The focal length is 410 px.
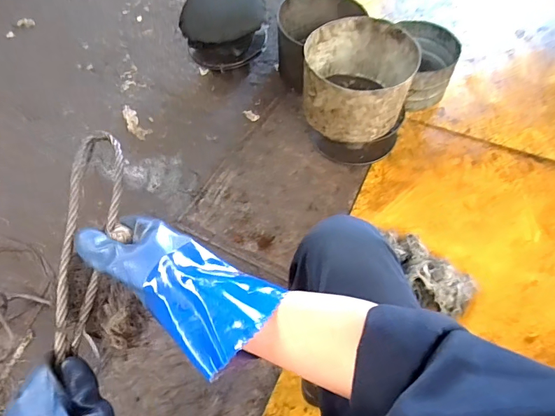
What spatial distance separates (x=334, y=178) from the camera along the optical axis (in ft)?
3.76

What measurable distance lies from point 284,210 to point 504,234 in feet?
1.85

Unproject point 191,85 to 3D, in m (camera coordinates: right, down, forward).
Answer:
(-0.292, -0.408, 1.360)

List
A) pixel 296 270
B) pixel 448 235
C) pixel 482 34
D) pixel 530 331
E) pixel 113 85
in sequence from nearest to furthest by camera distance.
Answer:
pixel 296 270
pixel 530 331
pixel 448 235
pixel 113 85
pixel 482 34

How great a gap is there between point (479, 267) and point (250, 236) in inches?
21.93

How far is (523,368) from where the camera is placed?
271 mm

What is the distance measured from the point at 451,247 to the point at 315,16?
87.2 centimetres

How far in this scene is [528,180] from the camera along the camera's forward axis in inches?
45.03

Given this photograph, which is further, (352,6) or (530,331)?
(352,6)

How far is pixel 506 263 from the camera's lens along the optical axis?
3.374 feet

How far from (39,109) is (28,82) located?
147 mm

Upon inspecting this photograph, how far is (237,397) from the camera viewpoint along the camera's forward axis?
0.85 meters

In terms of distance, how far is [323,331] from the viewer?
330mm

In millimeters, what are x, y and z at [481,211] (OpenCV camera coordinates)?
(529, 11, 1094)

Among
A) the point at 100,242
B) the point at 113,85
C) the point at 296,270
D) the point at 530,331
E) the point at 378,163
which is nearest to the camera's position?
the point at 100,242

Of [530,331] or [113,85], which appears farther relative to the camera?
[113,85]

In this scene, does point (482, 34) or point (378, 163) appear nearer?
point (378, 163)

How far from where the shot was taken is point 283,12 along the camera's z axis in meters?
1.36

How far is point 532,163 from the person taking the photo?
117.6cm

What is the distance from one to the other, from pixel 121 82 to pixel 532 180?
128.8cm

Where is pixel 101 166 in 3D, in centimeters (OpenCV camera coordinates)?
(-52.4, -12.1, 117.7)

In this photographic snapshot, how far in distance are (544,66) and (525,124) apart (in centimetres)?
32.5

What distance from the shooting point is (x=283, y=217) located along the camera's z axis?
3.578 feet
